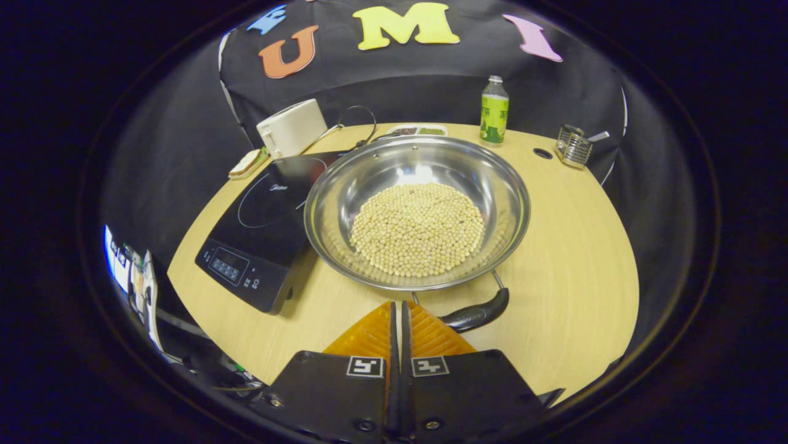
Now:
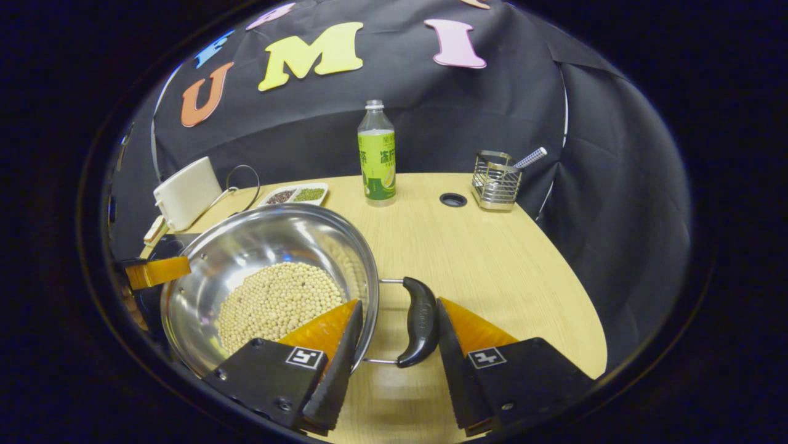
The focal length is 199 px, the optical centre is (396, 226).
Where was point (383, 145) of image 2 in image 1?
[502, 106]
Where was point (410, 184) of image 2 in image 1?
[509, 136]
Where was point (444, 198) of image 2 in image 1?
[536, 151]
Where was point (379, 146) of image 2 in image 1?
[500, 107]
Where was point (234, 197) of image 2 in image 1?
[343, 131]
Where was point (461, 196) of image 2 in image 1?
[548, 152]
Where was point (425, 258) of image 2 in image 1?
[532, 185]
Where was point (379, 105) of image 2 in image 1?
[499, 79]
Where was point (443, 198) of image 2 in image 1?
[535, 151]
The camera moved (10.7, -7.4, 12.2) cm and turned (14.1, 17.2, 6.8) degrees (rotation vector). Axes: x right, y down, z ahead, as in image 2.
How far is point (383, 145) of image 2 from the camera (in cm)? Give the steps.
Match in image 1: (502, 106)
Lens distortion: too large to triangulate
Depth by eye ≈ 29.2 cm
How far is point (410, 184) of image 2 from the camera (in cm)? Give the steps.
Match in image 1: (509, 136)
Lens distortion: too large to triangulate
Depth by eye ≈ 43.8 cm
